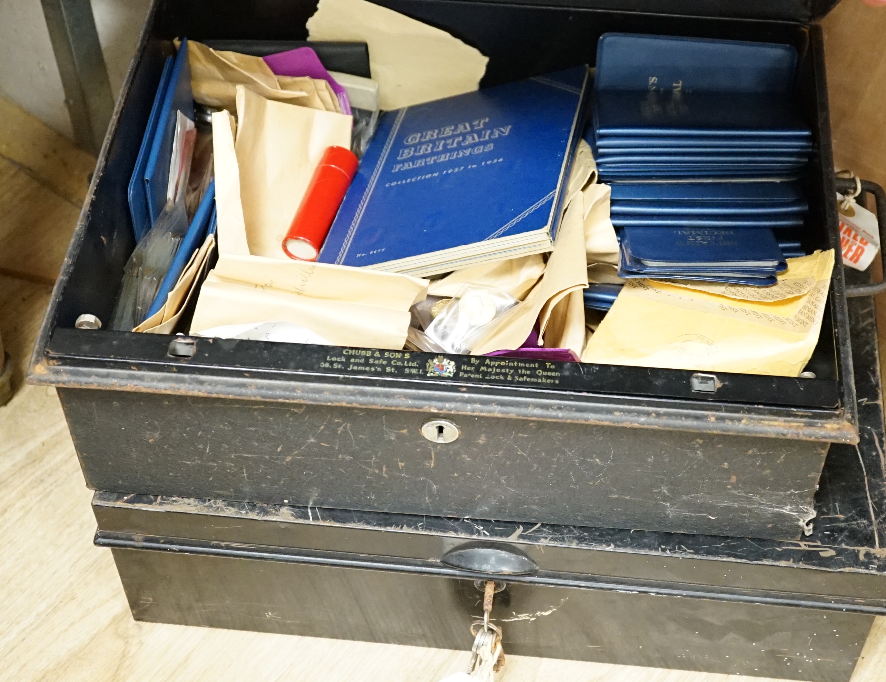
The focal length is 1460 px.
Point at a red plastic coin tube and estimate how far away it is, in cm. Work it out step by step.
Location: (320, 204)
Edges: (295, 259), (346, 149)
Size in pixels = sqrt((346 - 295)**2 + (259 - 149)**2) = 121 px
Real size ~ 8.4 cm
Distance from the camera = focal length * real size / size in pixels = 1460 * 8.4 / 121 = 101.4 cm
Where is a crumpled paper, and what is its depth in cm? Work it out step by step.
Location: (716, 324)
Edges: (588, 342), (822, 312)
Size in pixels = sqrt((822 - 588)**2 + (342 - 312)**2) = 236 px
Real size ~ 14.6 cm
Distance from the camera = focal length * real size / size in pixels = 1460 * 14.6 / 236 = 90.3 cm
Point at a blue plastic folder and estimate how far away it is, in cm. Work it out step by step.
Location: (167, 132)
Edges: (152, 224), (187, 40)
Size in pixels = sqrt((187 - 152)**2 + (224 - 40)**2) = 187 px
Real size ~ 12.6 cm
Distance from the camera = focal length * real size / size in pixels = 1460 * 12.6 / 187 = 98.4 cm
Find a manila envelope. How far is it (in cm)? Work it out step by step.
Location: (293, 280)
Edges: (217, 228), (401, 347)
Size in pixels = sqrt((401 - 217)**2 + (347 - 228)**2) = 219 px
Real size ~ 13.5 cm
Distance from the camera = focal length * real size / size in pixels = 1460 * 13.5 / 219 = 90.0 cm
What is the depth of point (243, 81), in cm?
105.3
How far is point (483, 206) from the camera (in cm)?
96.3
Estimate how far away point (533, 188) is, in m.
0.964
